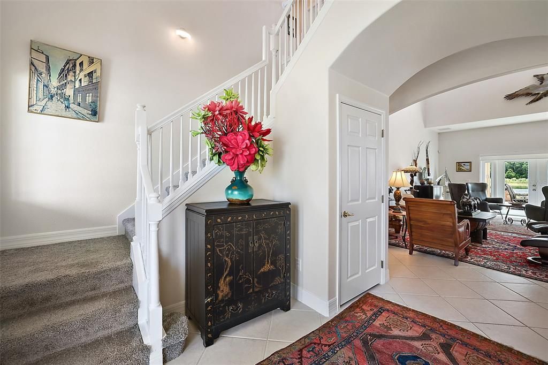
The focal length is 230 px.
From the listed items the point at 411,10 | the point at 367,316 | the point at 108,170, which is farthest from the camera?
the point at 108,170

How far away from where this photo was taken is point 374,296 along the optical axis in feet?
8.13

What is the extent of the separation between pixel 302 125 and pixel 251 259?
4.62ft

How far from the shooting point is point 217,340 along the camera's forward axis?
1814mm

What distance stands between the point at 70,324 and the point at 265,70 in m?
2.83

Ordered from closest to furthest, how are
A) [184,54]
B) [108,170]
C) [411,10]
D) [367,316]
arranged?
[411,10]
[367,316]
[108,170]
[184,54]

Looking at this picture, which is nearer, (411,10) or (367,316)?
(411,10)

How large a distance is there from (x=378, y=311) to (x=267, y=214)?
1.42 m

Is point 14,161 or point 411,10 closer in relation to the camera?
point 411,10

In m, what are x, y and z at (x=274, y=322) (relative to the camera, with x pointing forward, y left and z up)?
(2.04, -0.01, -1.24)

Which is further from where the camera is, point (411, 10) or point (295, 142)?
point (295, 142)

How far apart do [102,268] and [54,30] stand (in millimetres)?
2456

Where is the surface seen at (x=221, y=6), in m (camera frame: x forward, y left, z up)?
(3.45, 0.79, 2.64)

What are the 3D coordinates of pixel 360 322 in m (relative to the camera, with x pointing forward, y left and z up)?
(2.02, -0.76, -1.23)

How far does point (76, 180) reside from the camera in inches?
96.9

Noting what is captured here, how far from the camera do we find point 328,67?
2.11 metres

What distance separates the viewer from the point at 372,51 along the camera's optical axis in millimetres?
2115

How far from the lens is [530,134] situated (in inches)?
272

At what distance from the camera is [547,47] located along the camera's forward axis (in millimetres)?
2227

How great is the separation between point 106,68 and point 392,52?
303 cm

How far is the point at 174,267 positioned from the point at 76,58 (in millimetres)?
2406

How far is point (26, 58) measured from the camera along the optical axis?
2.21m

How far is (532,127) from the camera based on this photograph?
6.88 metres
